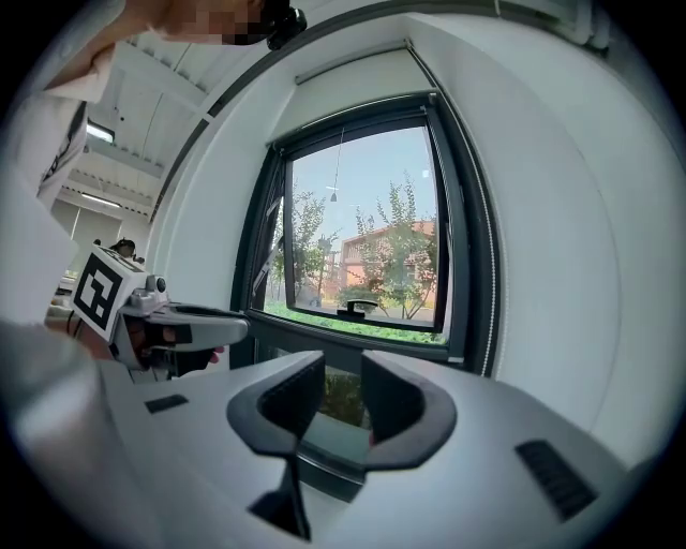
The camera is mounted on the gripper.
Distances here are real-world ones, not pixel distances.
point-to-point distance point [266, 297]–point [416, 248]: 63.3 cm
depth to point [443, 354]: 27.4 cm
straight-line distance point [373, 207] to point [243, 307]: 61.1 cm
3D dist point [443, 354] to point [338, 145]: 83.4 cm
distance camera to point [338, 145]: 61.6 cm
